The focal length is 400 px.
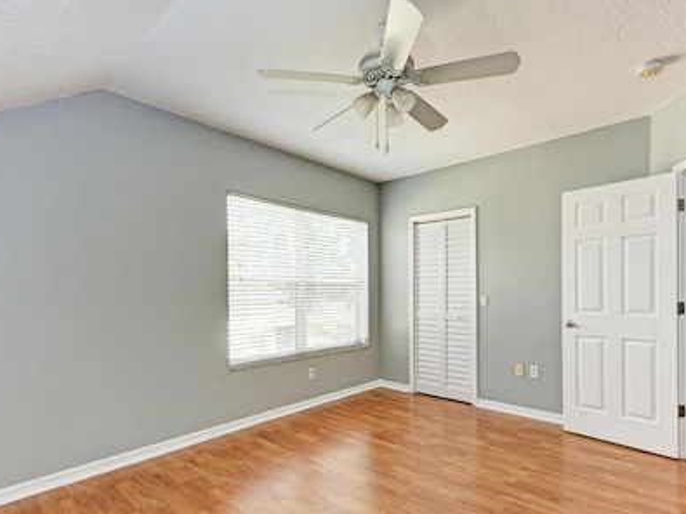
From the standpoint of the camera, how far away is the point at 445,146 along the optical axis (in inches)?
152

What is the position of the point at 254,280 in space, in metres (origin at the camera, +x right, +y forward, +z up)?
(-0.80, 3.80, -0.24)

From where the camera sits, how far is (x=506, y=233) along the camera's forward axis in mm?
3980

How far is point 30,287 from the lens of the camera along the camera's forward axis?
2.61 metres

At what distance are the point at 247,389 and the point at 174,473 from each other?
38.9 inches

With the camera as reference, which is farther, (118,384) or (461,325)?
(461,325)

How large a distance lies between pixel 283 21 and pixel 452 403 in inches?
146

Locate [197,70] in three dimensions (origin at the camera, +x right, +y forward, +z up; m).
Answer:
(-0.88, 2.64, 1.13)

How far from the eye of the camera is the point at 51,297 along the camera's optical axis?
2677 millimetres

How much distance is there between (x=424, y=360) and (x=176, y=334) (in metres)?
2.70

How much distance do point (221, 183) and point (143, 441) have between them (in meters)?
2.13

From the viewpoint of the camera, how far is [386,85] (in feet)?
6.86

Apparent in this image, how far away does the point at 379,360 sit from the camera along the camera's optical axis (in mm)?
4972

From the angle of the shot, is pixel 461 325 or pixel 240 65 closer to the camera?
pixel 240 65

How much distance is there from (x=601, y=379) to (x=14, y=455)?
409 cm

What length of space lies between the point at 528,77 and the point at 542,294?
6.46ft

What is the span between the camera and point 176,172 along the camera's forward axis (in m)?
3.33

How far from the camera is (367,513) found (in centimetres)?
212

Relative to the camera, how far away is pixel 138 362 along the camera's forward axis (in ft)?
9.84

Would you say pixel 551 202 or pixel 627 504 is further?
pixel 551 202

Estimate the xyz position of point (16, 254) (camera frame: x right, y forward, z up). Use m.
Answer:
(-1.96, 2.57, 0.00)

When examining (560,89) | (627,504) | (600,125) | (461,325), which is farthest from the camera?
(461,325)

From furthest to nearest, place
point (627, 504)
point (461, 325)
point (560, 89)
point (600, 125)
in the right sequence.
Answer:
point (461, 325) → point (600, 125) → point (560, 89) → point (627, 504)
